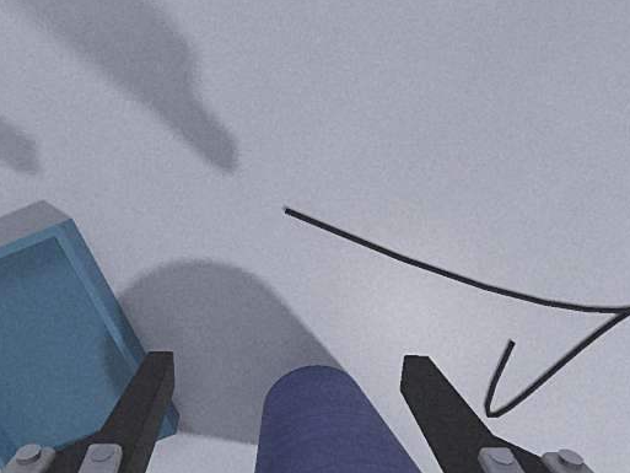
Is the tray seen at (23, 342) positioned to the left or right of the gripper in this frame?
Left.
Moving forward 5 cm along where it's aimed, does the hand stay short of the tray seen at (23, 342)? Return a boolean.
True
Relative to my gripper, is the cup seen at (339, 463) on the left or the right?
Right.
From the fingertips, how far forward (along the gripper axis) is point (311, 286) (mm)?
103 mm.
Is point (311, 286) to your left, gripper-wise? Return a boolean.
False
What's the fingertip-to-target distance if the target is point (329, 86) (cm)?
14.2 cm.
